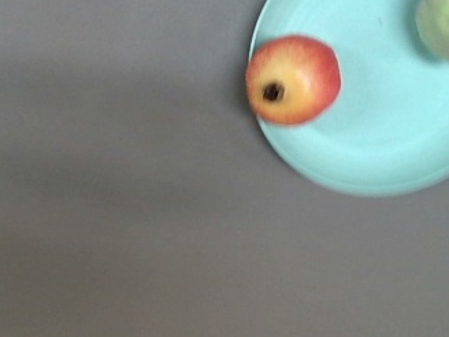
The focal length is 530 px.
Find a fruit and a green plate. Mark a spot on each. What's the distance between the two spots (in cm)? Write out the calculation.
Fruit: pixel (293, 73), depth ≈ 42.1 cm
Green plate: pixel (412, 117), depth ≈ 47.1 cm
Difference across the image ≈ 12.4 cm
Depth difference = 47.1 − 42.1 = 5.0 cm
Total distance = √(difference across the image² + depth difference²) = √(12.4² + 5.0²) = 13.4 cm
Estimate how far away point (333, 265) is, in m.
0.522
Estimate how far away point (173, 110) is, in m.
0.507
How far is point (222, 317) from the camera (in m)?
0.557
